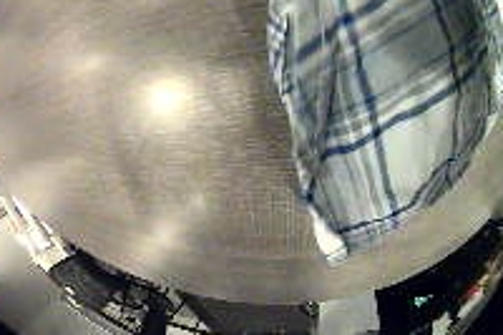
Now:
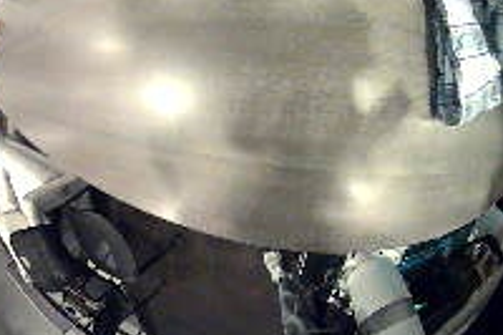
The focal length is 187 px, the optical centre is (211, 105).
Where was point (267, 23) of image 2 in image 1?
[74, 118]
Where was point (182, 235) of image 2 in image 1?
hidden
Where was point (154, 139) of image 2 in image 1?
[69, 213]
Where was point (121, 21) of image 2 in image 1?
[14, 119]
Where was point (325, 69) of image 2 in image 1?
[137, 163]
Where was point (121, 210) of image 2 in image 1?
hidden
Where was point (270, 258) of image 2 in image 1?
hidden
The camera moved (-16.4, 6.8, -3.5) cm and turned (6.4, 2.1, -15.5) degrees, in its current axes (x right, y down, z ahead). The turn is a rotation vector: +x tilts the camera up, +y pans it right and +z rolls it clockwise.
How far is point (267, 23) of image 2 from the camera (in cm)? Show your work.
In image 1: (74, 118)
Lens distortion: too large to triangulate
Depth by eye ≈ 15.9 cm
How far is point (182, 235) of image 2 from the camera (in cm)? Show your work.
In image 1: hidden, so can't triangulate
Depth by eye ≈ 112.5 cm
